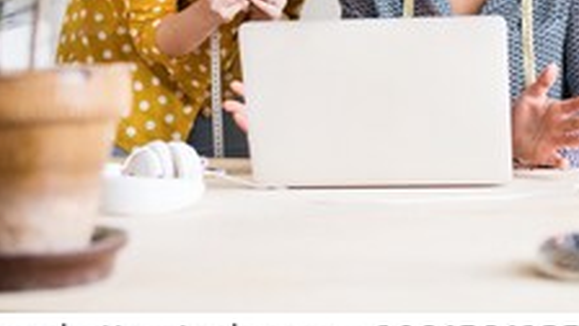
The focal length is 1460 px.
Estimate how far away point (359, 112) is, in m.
1.551
